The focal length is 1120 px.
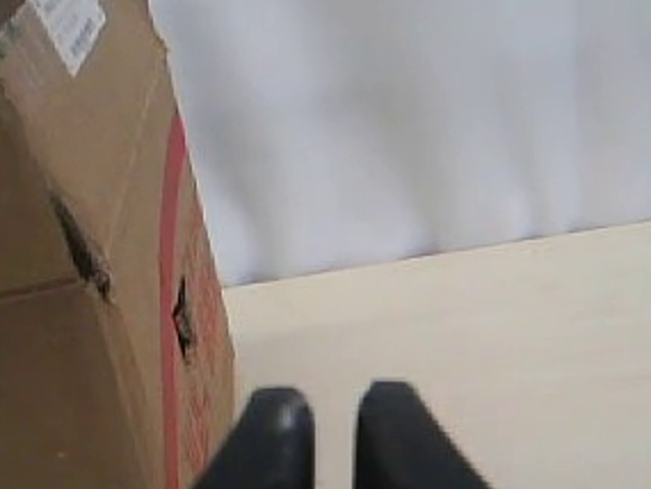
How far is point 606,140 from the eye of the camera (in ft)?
2.20

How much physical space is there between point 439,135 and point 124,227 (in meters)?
0.33

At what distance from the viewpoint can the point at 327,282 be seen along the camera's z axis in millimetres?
690

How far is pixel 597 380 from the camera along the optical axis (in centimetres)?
53.2

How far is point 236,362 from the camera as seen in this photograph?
0.61 metres

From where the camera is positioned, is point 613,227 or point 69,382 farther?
point 613,227

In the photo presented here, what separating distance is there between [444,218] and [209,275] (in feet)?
0.61

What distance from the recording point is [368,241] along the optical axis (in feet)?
2.30

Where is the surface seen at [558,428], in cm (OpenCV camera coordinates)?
(10.3, 8.1, 50.5)

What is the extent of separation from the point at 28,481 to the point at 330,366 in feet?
0.84

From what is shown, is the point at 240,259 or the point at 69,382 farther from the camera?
the point at 240,259

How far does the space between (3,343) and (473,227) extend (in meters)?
0.41

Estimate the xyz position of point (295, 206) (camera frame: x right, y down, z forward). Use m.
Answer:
(-0.018, -0.023, 0.692)

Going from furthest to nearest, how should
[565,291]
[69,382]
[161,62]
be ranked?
[565,291] > [161,62] > [69,382]

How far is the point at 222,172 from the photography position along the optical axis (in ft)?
2.25

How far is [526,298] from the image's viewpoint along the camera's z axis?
24.49 inches

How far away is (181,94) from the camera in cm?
66.3

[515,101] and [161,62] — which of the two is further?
[515,101]

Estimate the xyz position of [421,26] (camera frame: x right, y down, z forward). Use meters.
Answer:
(0.055, -0.126, 0.646)

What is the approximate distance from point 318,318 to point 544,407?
0.541 feet

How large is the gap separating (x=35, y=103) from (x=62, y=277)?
0.168 ft

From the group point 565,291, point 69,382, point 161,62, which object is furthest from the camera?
point 565,291

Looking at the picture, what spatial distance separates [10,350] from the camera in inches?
13.17
